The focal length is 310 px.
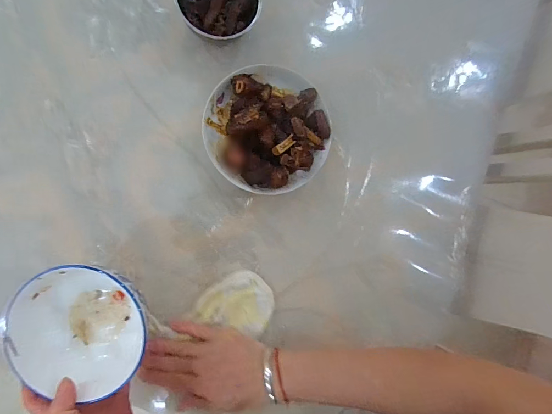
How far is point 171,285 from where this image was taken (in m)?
0.39

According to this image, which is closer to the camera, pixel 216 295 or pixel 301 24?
pixel 216 295

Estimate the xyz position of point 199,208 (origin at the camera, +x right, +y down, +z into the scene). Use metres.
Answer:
(-0.103, 0.003, 0.406)

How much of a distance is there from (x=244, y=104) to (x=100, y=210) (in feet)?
0.74

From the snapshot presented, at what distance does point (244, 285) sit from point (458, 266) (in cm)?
32.3

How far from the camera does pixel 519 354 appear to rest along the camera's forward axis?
44.5cm

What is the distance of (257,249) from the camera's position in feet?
1.38

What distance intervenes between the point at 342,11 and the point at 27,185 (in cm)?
49.7

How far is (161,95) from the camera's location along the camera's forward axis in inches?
15.66

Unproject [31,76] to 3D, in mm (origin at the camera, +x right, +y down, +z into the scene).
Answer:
(-305, -162, 361)

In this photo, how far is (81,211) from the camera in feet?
1.22

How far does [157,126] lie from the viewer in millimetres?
394

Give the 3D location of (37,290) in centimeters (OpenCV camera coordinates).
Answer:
(-23.1, 8.1, 28.1)

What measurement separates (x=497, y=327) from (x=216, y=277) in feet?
1.35

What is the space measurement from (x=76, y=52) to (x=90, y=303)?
30.9 cm

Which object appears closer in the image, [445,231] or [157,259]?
[157,259]

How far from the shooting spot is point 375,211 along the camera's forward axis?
1.525ft

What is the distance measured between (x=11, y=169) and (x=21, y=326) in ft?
0.66

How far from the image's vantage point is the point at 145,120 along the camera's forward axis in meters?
0.39

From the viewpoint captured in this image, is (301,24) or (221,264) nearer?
(221,264)

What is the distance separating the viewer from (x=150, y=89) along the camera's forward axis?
0.40m
